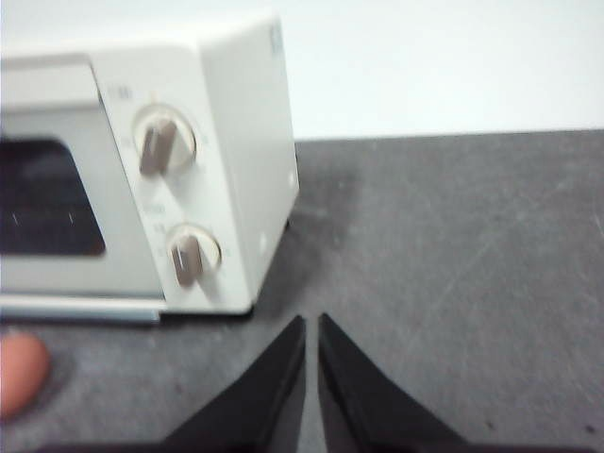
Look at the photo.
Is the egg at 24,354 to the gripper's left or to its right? left
